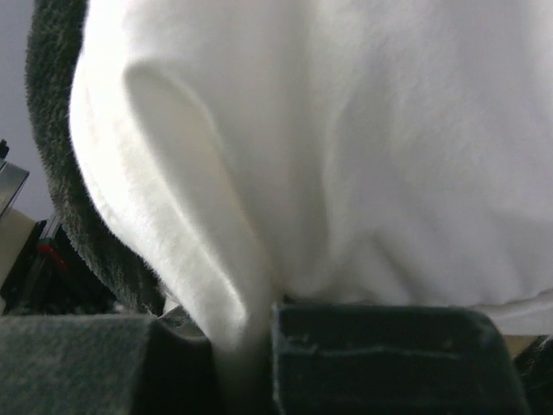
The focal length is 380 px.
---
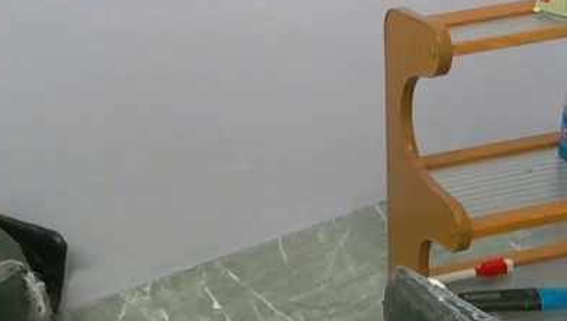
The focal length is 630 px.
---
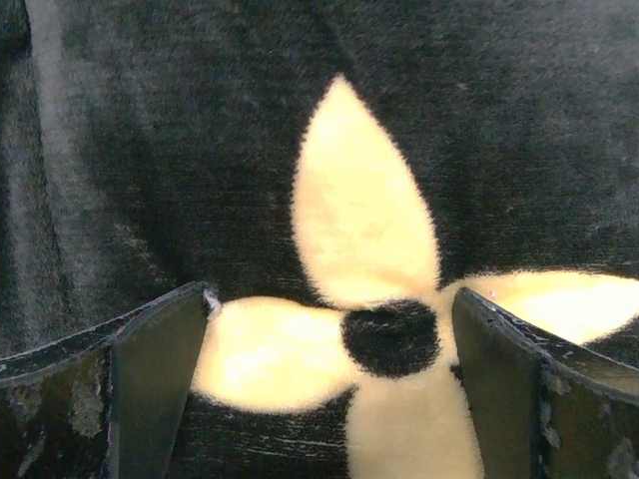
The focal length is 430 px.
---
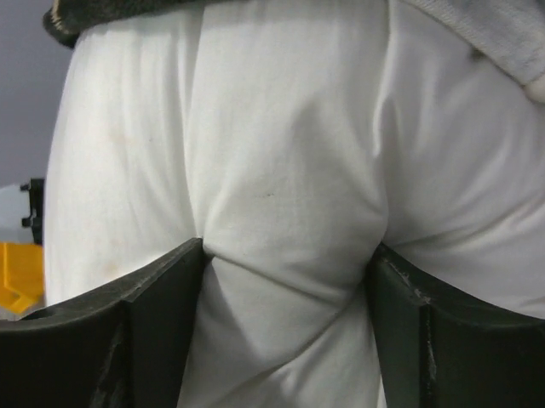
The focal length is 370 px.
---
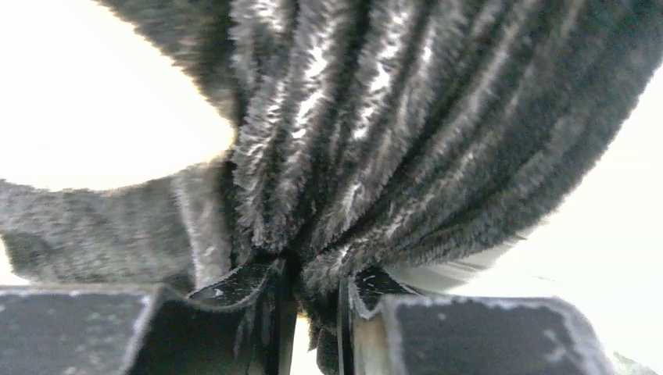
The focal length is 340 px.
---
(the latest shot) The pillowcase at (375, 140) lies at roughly 9.5 cm from the camera.
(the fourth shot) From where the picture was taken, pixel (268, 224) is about 11.3 cm away.
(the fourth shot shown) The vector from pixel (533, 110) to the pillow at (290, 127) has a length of 8.1 cm.
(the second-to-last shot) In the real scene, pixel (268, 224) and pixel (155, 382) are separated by 5.2 cm, point to point.
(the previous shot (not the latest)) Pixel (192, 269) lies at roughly 12.8 cm from the camera.
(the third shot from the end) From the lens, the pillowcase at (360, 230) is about 13.2 cm away.
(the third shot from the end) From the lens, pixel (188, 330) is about 13.4 cm away.
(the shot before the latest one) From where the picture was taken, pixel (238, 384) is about 11.8 cm away.
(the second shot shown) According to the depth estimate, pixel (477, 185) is 58.4 cm from the camera.
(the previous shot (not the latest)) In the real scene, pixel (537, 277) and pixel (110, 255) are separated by 15.1 cm, point to point.
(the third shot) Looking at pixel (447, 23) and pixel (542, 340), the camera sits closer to pixel (542, 340).
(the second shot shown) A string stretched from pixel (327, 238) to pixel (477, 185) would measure 26.3 cm.
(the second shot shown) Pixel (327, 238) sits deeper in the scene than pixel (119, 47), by 14.9 cm.
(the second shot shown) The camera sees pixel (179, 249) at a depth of 76.2 cm.
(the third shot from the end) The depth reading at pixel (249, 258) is 13.5 cm.
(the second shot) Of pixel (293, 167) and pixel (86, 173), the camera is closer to pixel (86, 173).
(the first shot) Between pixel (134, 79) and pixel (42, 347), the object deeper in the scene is pixel (134, 79).
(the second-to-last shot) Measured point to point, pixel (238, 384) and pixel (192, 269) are 4.0 cm apart.
